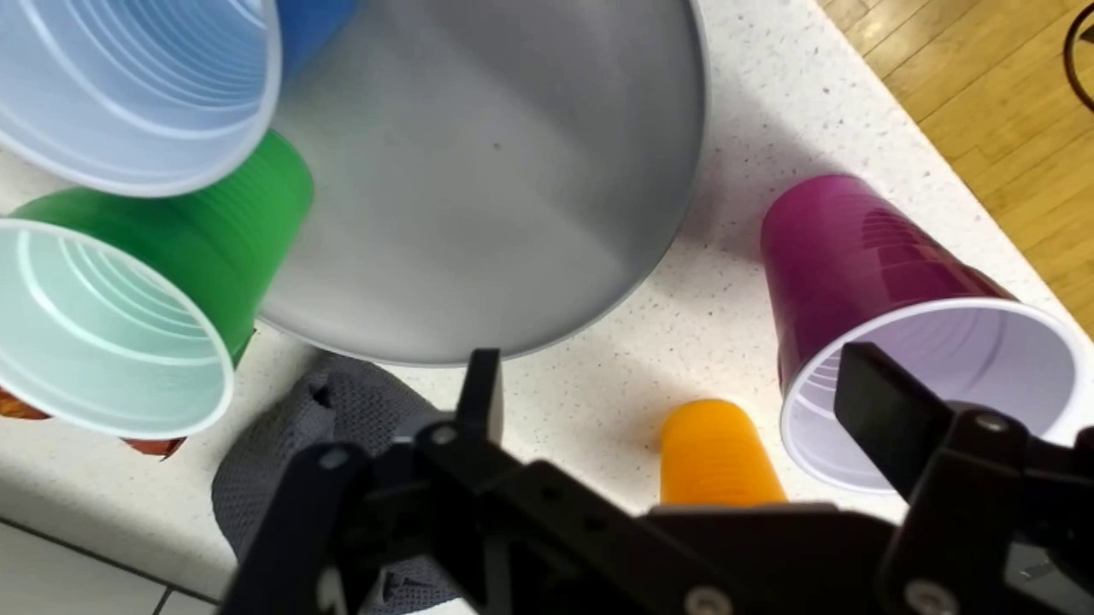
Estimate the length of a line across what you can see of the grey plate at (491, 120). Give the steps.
Physical size ≈ 17.3 cm
Edges: (316, 182), (692, 182)
Size in the image = 692 − 316 = 376 px
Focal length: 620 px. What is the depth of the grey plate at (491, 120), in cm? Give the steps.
Depth = focal length × physical size / size in the image = 620 × 17.3 / 376 = 28.5 cm
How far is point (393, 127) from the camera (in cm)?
27.6
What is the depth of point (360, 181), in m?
0.292
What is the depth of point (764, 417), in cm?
38.2
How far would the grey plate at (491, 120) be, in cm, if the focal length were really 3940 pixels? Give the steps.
Depth = focal length × physical size / size in the image = 3940 × 17.3 / 376 = 181.3 cm
